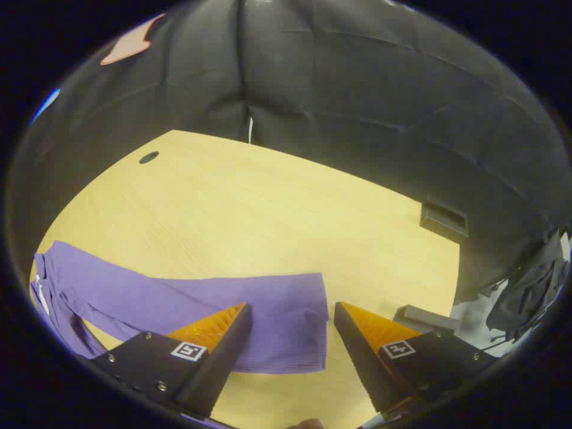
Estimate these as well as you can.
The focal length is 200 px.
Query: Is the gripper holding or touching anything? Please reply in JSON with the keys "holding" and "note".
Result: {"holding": null, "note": "The fingers are open with nothing clearly gripped between them; one finger overlaps the purple cloth in view, but contact is unclear."}
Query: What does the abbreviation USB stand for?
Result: Universal Serial Bus
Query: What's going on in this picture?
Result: A fisheye view shows a gripper with black and orange fingers over a pale wooden table where a purple cloth is laid out, with dark fabric hanging behind it.
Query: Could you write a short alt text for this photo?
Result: A purple piece of fabric lies on a light wooden table in front of two gripper fingers.
Query: The table at (245, 202) is less than 5 inches from camera, true? Write 1 for yes and 0 for no.
Result: 0
